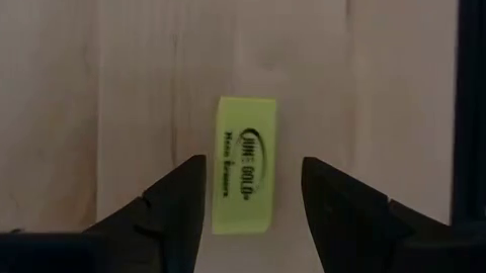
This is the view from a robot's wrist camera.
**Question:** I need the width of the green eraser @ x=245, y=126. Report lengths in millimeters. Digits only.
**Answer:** 22

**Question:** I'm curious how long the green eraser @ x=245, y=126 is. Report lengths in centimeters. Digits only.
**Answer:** 5.0

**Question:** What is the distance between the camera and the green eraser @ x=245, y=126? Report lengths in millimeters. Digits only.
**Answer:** 121

